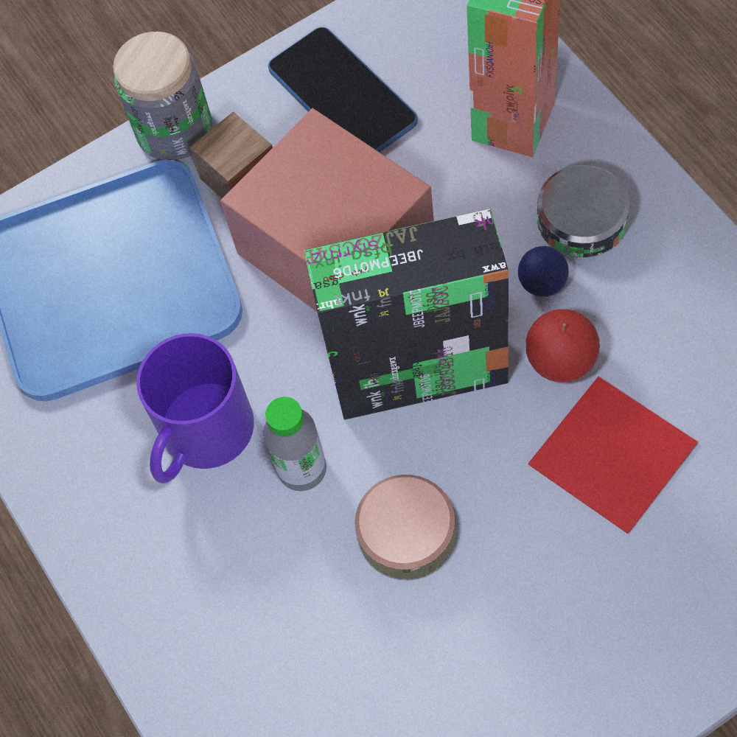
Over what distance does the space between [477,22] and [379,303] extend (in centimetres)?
29.5

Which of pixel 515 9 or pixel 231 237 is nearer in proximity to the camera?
pixel 515 9

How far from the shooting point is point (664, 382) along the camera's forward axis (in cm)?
131.3

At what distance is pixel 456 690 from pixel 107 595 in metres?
0.313

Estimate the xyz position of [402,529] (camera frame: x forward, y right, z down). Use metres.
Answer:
(1.237, 0.029, 0.136)

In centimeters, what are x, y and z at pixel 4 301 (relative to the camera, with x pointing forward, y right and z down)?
(140.4, -34.9, -6.5)

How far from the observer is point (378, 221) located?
129.7 cm

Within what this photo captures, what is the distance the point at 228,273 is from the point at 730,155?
52.84 inches

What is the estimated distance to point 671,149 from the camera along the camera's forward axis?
8.155 ft

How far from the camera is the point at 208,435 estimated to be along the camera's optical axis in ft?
4.111

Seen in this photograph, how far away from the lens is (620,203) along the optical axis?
1.357 metres

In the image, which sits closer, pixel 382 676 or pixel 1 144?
pixel 382 676

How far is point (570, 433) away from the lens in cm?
129.6

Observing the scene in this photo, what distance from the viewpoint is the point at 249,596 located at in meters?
1.259

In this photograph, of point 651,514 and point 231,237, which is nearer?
point 651,514

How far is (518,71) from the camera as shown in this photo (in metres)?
1.313

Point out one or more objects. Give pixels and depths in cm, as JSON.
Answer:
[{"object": "box", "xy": [413, 312], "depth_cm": 116.9}, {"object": "jar", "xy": [161, 94], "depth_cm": 136.5}]

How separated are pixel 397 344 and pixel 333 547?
0.634 ft
